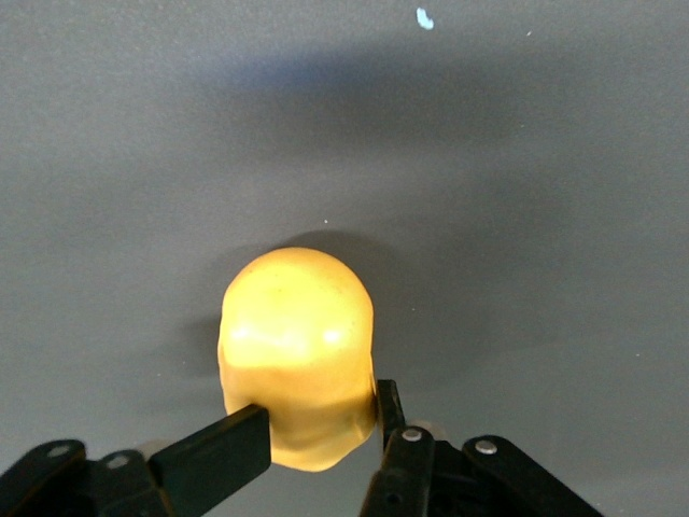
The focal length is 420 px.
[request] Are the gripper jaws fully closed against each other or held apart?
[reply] held apart
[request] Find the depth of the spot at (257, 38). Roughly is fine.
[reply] ~13 centimeters
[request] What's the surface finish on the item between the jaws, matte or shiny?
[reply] It looks smooth and shiny, with bright highlights.
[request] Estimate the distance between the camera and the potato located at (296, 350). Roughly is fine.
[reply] ~13 centimeters
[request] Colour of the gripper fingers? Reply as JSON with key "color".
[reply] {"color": "black"}
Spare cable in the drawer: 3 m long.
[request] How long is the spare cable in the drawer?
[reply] The spare cable is 3 m long.
